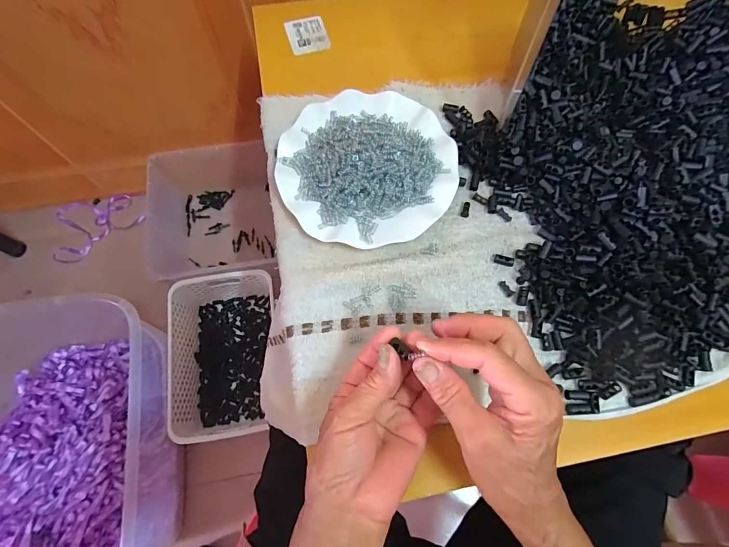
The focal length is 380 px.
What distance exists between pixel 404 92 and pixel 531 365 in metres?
0.334

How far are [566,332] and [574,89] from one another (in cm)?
25.4

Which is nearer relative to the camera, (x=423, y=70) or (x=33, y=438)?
(x=423, y=70)

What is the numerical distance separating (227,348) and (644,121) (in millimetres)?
801

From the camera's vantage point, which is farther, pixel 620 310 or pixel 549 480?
pixel 620 310

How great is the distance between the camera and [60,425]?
67.6cm

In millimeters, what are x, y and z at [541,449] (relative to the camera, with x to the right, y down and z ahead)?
(105, 104, 222)

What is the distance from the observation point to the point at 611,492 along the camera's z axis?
0.347 meters

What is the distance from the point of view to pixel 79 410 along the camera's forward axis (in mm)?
695

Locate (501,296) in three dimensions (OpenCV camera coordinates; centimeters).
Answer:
(13.3, 2.2, 36.7)

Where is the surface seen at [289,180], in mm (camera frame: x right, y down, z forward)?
(-77, -95, 384)

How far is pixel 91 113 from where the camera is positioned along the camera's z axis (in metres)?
0.722

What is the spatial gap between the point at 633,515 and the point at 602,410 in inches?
4.49

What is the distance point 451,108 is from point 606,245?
0.733ft

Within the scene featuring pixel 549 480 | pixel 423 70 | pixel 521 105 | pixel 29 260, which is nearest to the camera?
pixel 549 480

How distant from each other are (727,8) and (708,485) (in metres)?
0.781

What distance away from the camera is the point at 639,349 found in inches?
13.11

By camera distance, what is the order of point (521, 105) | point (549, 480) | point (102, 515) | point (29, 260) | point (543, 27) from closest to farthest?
1. point (549, 480)
2. point (543, 27)
3. point (521, 105)
4. point (102, 515)
5. point (29, 260)

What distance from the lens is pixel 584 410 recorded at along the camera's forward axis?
0.329 m

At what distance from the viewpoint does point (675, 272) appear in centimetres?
34.3

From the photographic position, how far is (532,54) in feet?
1.064

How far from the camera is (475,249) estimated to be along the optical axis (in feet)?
1.239

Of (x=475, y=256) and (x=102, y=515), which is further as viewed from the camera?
(x=102, y=515)
